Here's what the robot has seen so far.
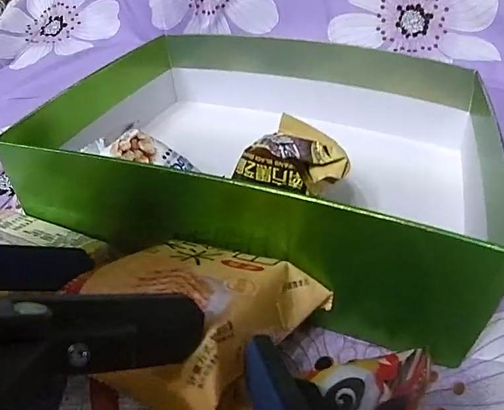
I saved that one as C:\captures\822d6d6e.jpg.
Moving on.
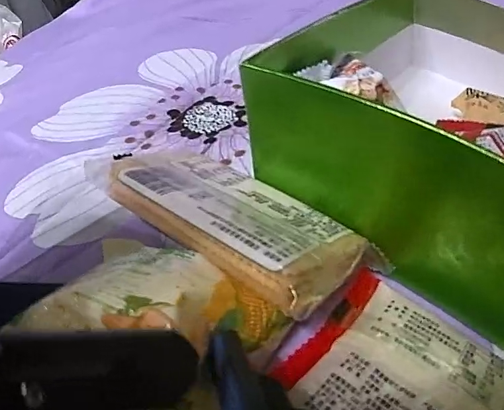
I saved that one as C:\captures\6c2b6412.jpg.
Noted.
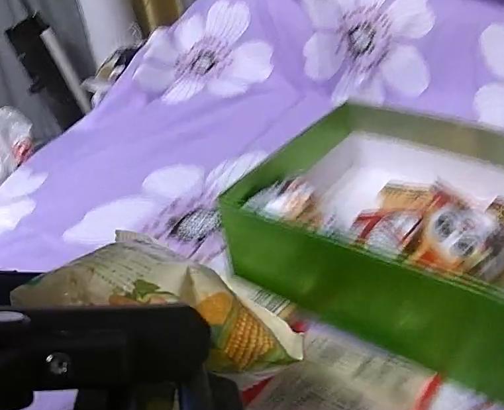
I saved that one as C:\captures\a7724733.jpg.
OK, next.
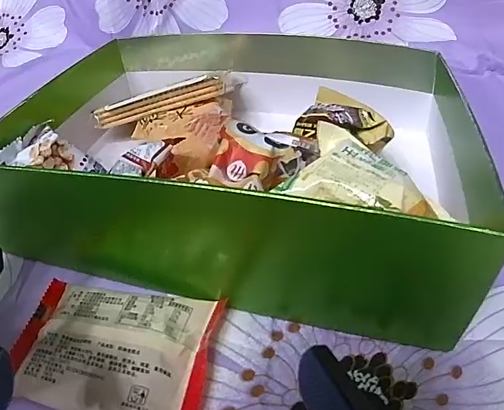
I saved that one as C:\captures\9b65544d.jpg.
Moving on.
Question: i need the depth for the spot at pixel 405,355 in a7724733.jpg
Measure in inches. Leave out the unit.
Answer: 8.1

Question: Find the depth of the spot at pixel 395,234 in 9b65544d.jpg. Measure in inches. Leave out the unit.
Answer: 5.2

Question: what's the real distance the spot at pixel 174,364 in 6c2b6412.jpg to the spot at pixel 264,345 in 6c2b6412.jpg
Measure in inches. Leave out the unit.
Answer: 1.8

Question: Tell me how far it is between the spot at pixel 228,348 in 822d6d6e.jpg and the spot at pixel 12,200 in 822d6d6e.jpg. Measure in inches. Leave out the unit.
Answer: 9.8

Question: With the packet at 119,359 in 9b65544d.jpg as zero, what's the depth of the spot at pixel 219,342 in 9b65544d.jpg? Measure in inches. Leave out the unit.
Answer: 0.9

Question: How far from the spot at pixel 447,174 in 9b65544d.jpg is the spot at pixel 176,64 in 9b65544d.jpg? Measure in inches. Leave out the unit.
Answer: 8.9

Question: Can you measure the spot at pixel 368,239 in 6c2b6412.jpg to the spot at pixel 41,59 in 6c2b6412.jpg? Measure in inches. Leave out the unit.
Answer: 14.4

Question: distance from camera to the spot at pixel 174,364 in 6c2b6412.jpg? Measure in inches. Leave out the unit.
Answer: 3.2

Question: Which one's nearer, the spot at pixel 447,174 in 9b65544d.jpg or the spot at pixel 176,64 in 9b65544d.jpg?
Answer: spot at pixel 447,174 in 9b65544d.jpg

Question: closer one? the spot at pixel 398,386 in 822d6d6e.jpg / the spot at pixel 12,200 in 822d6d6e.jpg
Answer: spot at pixel 398,386 in 822d6d6e.jpg

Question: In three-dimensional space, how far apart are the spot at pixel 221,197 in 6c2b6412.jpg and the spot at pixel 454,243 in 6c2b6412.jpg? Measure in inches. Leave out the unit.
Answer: 3.5

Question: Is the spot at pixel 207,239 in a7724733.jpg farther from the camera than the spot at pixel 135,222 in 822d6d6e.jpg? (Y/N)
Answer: Y

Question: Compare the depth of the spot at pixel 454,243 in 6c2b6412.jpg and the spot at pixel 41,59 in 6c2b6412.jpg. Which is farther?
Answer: spot at pixel 41,59 in 6c2b6412.jpg

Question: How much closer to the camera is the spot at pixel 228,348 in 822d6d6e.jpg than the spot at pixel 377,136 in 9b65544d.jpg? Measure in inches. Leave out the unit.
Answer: 4.9

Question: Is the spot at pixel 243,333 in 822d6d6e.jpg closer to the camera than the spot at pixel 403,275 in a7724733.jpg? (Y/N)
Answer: Y

